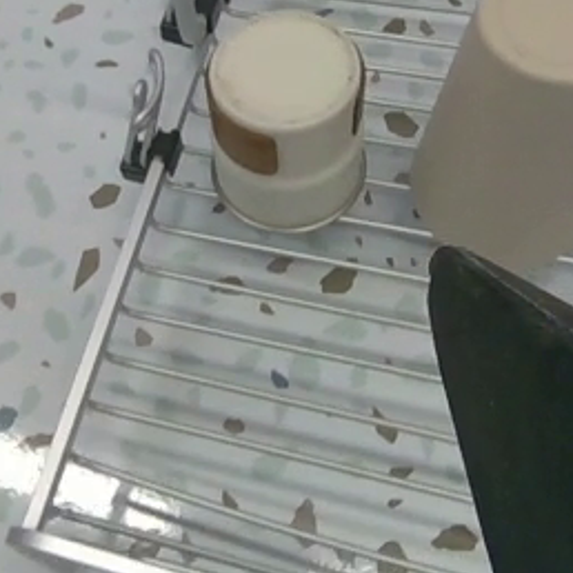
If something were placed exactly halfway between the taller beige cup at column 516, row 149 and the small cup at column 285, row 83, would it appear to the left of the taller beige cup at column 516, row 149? yes
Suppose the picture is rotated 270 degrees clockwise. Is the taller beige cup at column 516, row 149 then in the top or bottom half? top
